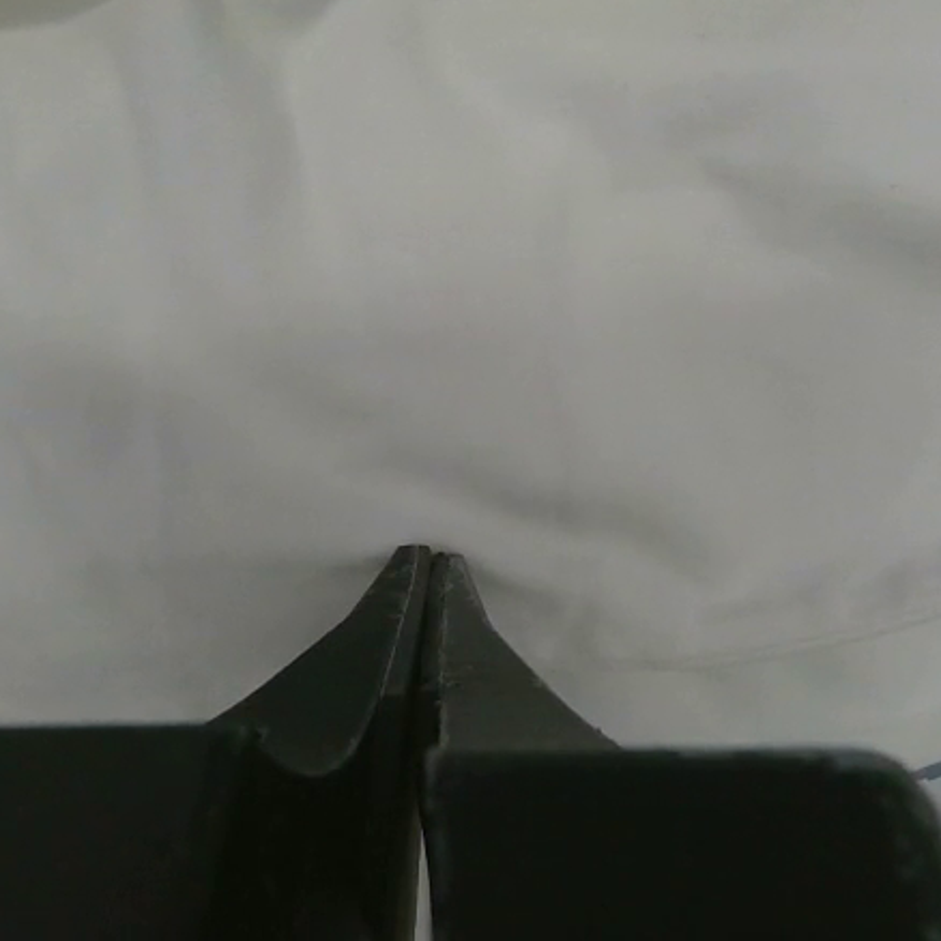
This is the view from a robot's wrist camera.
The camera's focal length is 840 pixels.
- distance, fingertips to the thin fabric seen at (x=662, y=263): 2.7 inches
